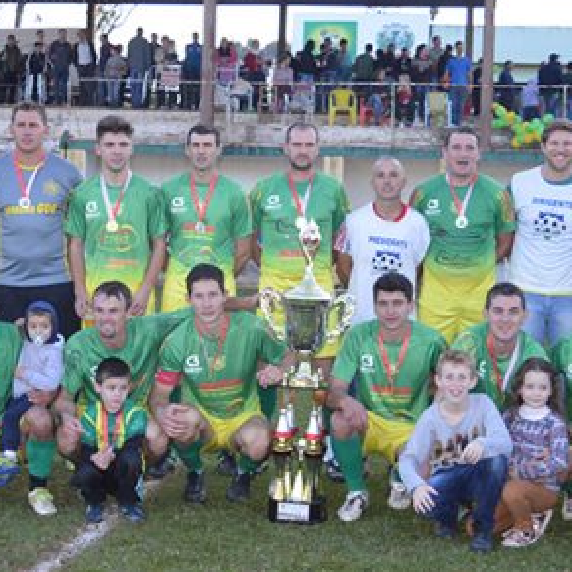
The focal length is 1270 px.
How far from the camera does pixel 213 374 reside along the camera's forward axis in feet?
21.4

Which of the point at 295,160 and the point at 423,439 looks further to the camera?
the point at 295,160

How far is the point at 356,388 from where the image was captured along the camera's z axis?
21.5 ft

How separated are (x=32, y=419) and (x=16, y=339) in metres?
0.45

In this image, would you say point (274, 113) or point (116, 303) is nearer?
point (116, 303)

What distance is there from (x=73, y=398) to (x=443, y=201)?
244 cm

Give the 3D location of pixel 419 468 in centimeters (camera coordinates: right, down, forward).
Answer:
(63, 86, 599)

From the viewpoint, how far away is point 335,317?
6754 mm

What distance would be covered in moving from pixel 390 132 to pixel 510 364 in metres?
15.0

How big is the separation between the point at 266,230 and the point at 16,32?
23288 mm

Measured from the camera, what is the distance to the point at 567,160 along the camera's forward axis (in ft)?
23.5

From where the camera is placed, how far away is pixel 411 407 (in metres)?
6.49

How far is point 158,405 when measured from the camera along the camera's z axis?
21.2ft

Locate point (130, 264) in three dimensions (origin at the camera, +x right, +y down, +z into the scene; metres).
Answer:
(-0.88, -0.12, 7.13)

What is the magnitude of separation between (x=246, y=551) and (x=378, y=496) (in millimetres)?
1387

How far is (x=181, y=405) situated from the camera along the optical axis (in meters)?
6.35

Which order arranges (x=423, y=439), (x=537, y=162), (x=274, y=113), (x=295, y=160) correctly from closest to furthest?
1. (x=423, y=439)
2. (x=295, y=160)
3. (x=537, y=162)
4. (x=274, y=113)

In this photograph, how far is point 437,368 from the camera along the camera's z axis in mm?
6229

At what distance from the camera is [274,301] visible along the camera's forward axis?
6.75m

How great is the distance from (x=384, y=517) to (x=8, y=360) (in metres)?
2.07

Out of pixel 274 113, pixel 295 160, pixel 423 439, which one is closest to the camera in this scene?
pixel 423 439

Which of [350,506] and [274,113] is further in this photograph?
[274,113]

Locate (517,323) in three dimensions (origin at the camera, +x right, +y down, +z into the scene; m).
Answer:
(1.15, 0.19, 6.29)
